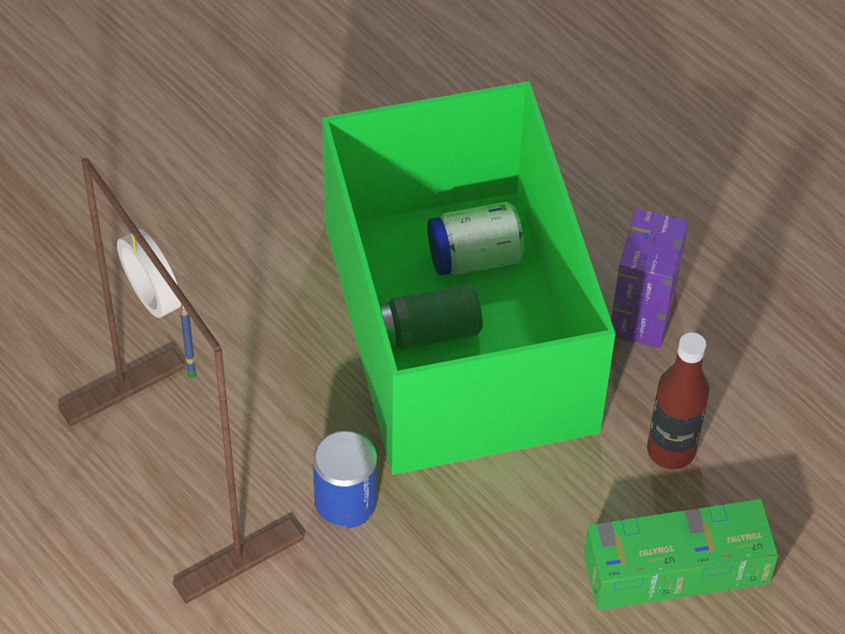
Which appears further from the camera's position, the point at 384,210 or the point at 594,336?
the point at 384,210

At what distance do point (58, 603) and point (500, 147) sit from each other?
0.794 m

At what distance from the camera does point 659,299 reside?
2.897 meters

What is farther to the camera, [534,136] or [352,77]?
[352,77]

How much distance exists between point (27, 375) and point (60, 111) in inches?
16.29

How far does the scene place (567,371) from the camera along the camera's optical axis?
2773 mm

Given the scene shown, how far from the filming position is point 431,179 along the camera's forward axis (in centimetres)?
304.3

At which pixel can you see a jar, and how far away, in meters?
(475, 238), 2.979 meters

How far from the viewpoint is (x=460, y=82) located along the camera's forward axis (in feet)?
10.550

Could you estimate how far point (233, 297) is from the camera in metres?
3.015

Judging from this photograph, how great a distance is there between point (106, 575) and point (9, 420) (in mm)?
249

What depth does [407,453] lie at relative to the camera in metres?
2.843

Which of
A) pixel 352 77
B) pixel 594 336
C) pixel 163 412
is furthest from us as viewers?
pixel 352 77

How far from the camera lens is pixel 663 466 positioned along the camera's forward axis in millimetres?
2885

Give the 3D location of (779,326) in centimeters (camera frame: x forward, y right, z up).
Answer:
(300.4, 44.8, -1.2)

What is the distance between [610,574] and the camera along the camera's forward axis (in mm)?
2723

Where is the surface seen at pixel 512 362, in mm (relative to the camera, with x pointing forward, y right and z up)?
(2730, 103, -52)

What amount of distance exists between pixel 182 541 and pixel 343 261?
403mm
